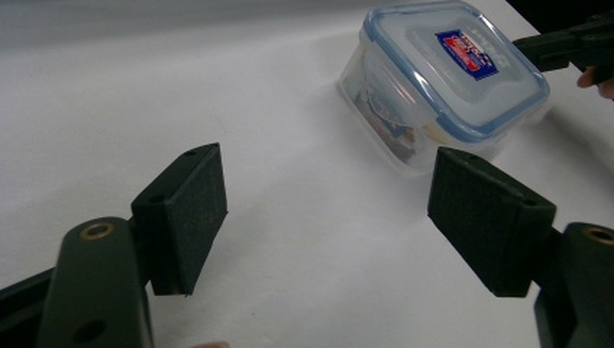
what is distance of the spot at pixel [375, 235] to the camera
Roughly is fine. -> approximately 159 mm
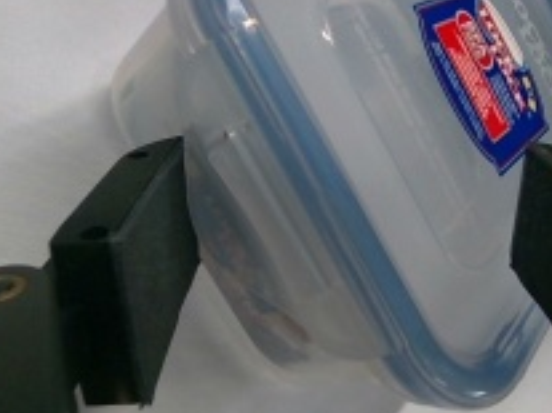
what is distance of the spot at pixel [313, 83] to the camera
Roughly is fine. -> approximately 95 mm
